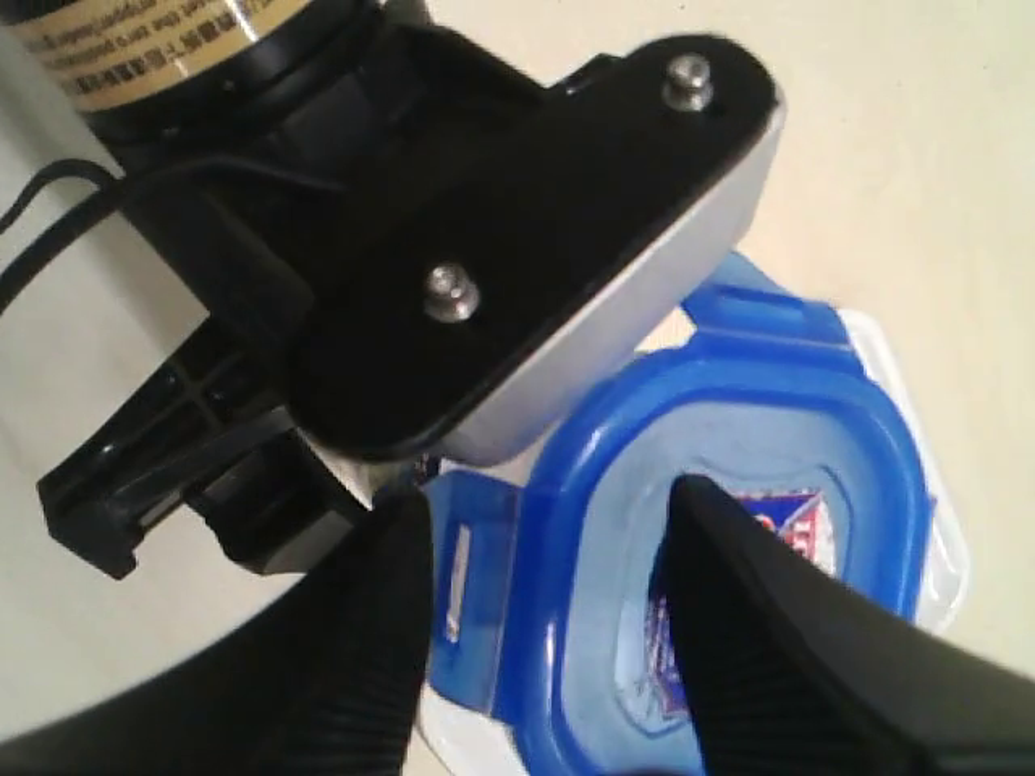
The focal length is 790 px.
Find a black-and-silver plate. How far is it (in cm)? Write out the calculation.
Pixel: (536, 274)
Edges: (327, 443), (768, 76)
Span in pixels = sqrt((768 - 327)**2 + (443 - 76)**2) = 574 px
Physical span ~ 7.0 cm
Depth = focal length * physical span / span in pixels = 790 * 7.0 / 574 = 9.6 cm
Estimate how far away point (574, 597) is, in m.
0.114
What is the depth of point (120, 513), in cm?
15.6
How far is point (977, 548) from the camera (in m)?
0.455
